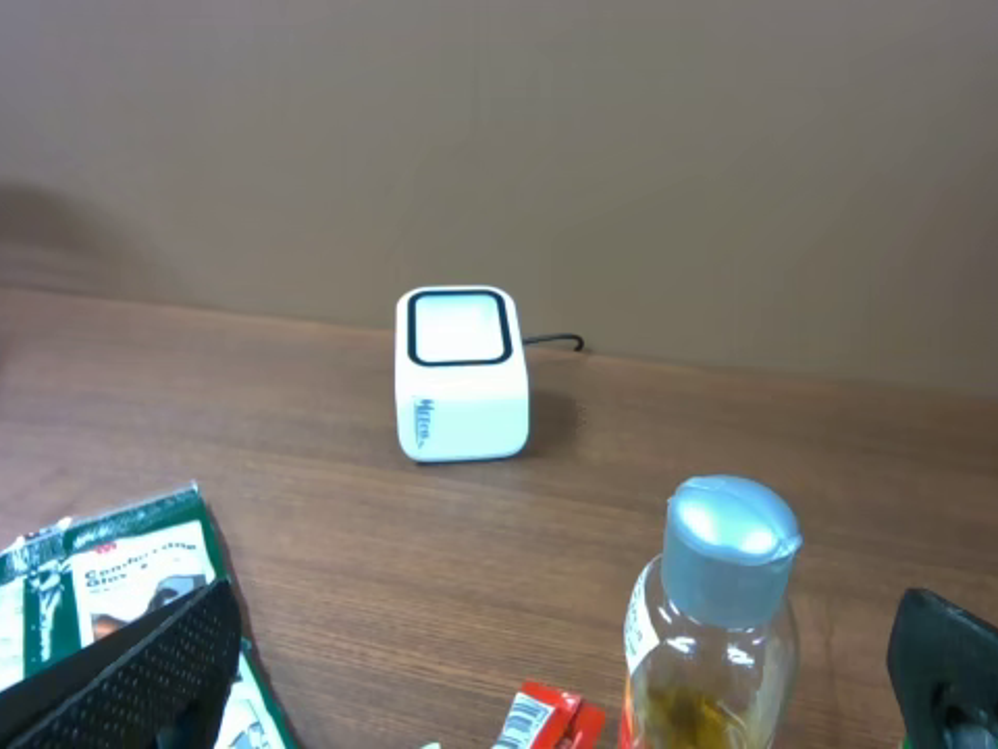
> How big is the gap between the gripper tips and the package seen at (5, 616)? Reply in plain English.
roughly 35.3 cm
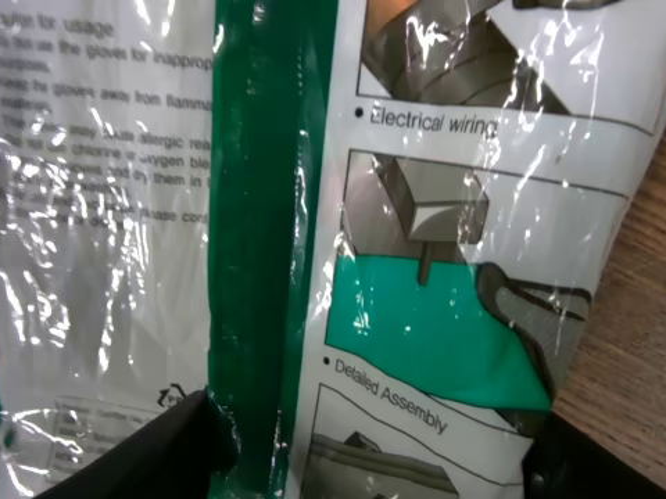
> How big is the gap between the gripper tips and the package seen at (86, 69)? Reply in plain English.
roughly 9.1 cm
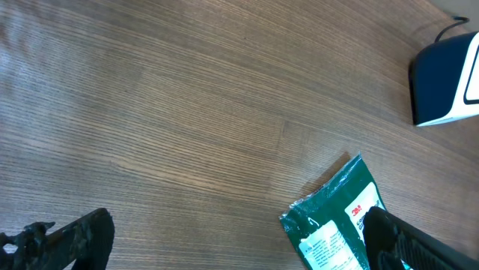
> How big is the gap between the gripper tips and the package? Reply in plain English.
roughly 22.7 cm
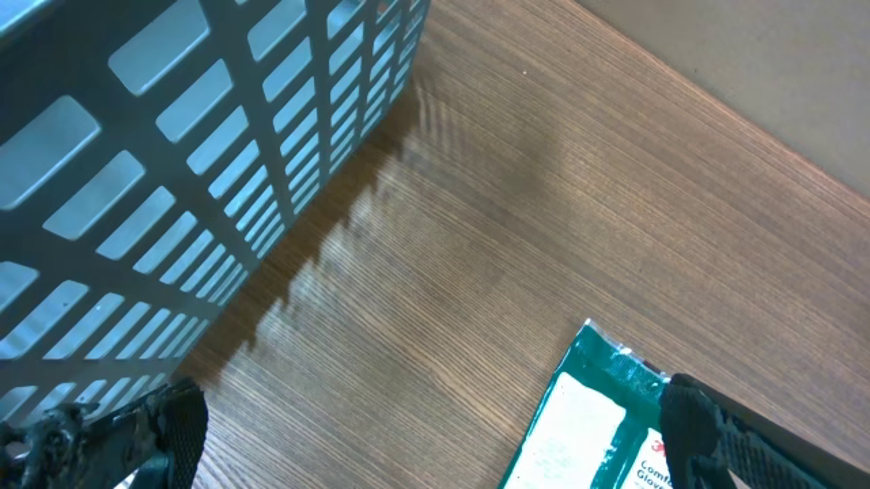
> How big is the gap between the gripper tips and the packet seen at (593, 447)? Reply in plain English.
roughly 27.4 cm
